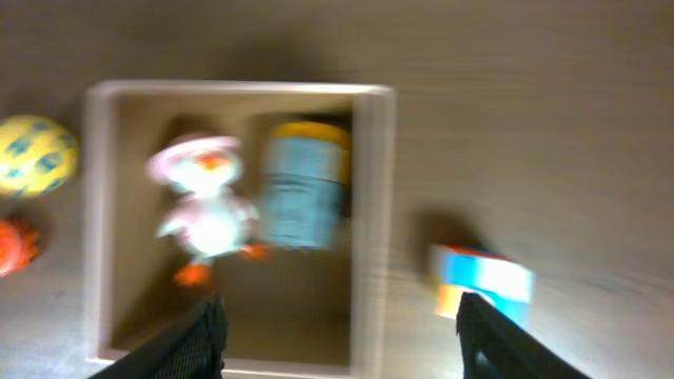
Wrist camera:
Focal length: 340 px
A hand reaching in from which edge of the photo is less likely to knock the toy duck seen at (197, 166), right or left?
right
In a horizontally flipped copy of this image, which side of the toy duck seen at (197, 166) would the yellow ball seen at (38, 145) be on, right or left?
right
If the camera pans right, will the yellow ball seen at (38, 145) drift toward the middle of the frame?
no
